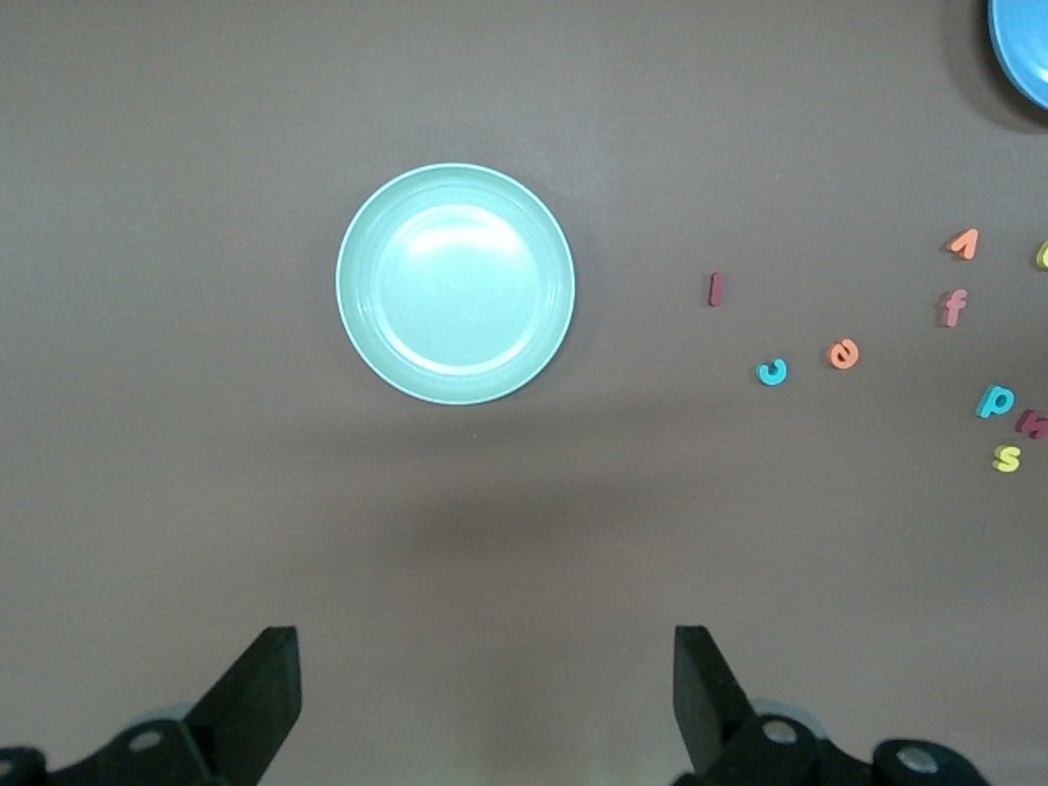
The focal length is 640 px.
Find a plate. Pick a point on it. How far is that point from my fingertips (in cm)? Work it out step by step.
Where the fingertips would meet: pixel (489, 640), depth ≈ 16.4 cm
Plate: pixel (452, 271), depth ≈ 54.2 cm
Ahead = object depth − fingertip depth = 54.2 − 16.4 = 37.8 cm
Right of the fingertips ≈ -5.5 cm
Down from the fingertips ≈ -17.3 cm
Total distance = √(ahead² + right² + down²) = √(37.8² + (-5.5)² + (-17.3)²) = 41.9 cm
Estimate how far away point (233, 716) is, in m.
0.116
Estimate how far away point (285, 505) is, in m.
0.580
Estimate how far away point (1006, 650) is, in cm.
63.5
